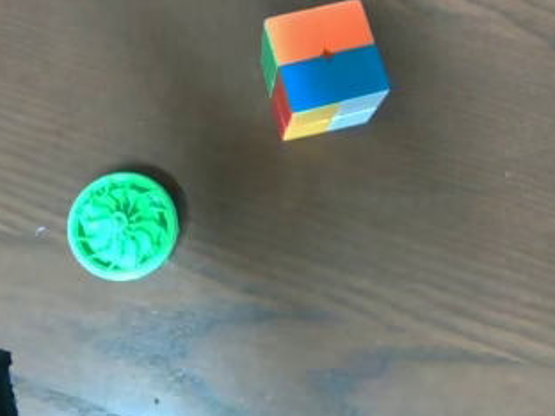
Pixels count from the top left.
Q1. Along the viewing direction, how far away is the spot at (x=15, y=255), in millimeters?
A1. Measured from the camera, the spot at (x=15, y=255) is 292 mm away.

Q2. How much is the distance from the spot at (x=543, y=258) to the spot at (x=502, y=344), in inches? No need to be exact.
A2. The actual distance between the spot at (x=543, y=258) and the spot at (x=502, y=344) is close to 2 in.

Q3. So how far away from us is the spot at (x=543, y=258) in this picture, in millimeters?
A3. Seen from the camera, the spot at (x=543, y=258) lies at a depth of 315 mm.

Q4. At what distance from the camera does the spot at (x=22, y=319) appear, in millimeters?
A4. Relative to the camera, the spot at (x=22, y=319) sits at a depth of 288 mm.

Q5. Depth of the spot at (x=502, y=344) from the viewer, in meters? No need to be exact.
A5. The depth of the spot at (x=502, y=344) is 0.31 m.

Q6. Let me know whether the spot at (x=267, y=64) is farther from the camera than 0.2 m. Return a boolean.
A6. true

